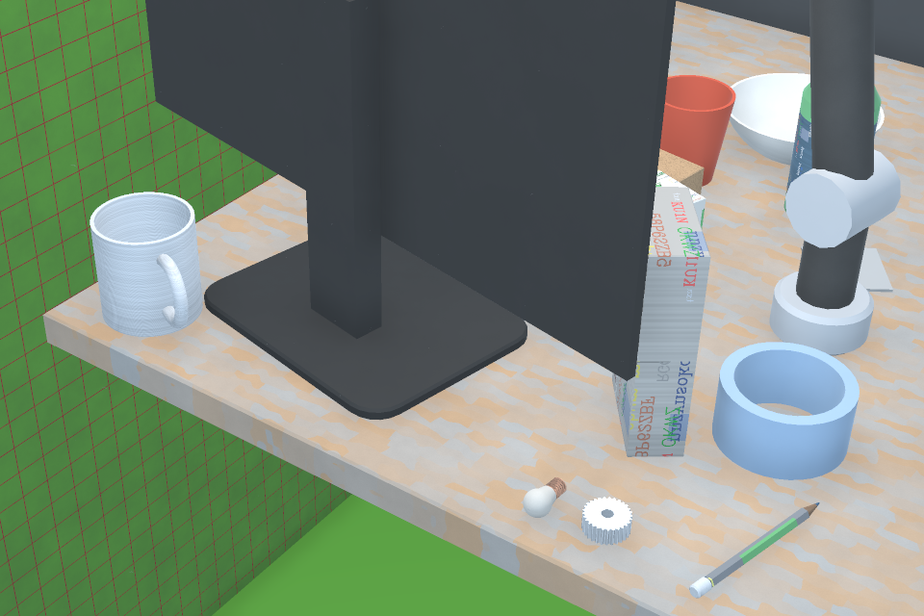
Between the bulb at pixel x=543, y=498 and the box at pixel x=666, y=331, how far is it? It comes to 13.5 cm.
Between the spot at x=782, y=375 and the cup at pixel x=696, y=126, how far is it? It comes to 31.1 cm.
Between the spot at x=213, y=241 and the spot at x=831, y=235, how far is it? It comes to 50.8 cm.
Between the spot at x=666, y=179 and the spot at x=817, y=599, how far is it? It comes to 37.0 cm.
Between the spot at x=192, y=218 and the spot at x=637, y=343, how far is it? It comes to 37.3 cm.
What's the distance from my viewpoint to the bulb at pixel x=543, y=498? That's 96.9 cm.
